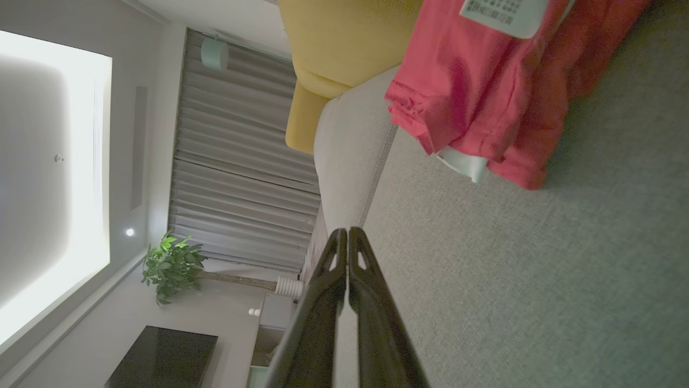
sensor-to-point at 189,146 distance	346 cm
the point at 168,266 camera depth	297 cm
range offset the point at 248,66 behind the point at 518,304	310 cm
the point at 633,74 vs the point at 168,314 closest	The point at 633,74
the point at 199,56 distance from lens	313 cm
